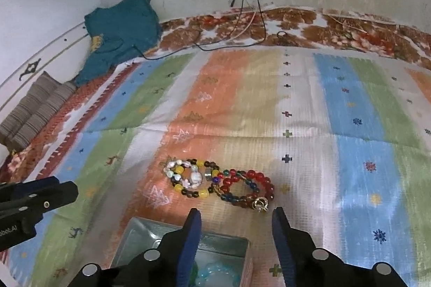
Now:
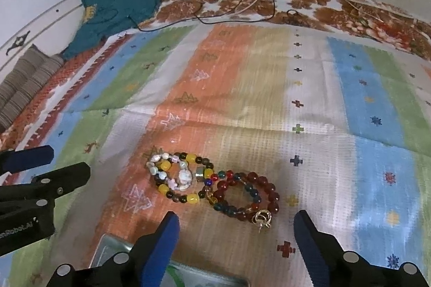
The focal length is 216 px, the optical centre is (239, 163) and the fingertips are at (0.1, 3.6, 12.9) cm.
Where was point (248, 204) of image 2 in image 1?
[248, 194]
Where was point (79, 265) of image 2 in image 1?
[105, 258]
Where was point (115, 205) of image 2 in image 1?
[137, 202]
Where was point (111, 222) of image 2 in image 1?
[134, 216]
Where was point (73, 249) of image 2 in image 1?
[99, 242]
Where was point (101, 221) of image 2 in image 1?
[125, 216]
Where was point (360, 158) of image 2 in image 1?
[341, 152]
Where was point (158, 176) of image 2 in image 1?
[174, 178]
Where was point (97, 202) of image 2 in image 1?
[121, 202]
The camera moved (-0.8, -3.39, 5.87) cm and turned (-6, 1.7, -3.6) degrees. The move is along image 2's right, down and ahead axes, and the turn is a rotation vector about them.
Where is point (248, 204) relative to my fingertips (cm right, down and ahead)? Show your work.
Same point in image 1: (248, 194)
Lens distortion: small
Without the rotation = (248, 194) rotated by (6, -1.7, 3.6) degrees = (240, 171)
Parallax in y = 171 − 204 = -33 px
Pixels from centre = 171 − 163 = 8 px
Depth = (focal length × move down − pixels from centre × move ahead) / parallax = (216 × (-3.39) − 8 × 5.87) / (-33) = (-732.24 − 46.96) / (-33) = -779.2 / (-33) = 23.6 cm
Right of the camera = (x − centre x) × depth / focal length = (248 − 239) × 23.6 / 216 = 1.0 cm
Down from the camera = (y − centre y) × depth / focal length = (204 − 163) × 23.6 / 216 = 4.5 cm
From the fingertips = (right, down, depth) − fingertips = (1.0, 4.5, 23.6) − (0.1, 3.6, 12.9) = (0.9, 0.9, 10.7) cm
If I closed now, would that point be between the fingertips? no
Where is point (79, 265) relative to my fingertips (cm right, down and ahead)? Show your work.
Same point in image 1: (105, 258)
Lens distortion: too large to triangulate
Depth ≈ 18.8 cm
Right of the camera ≈ -19.7 cm
Down from the camera ≈ 12.5 cm
From the fingertips = (right, down, depth) − fingertips = (-19.7, 12.5, 18.8) − (0.1, 3.6, 12.9) = (-19.8, 8.9, 5.9) cm
If I closed now, would that point be between the fingertips? no
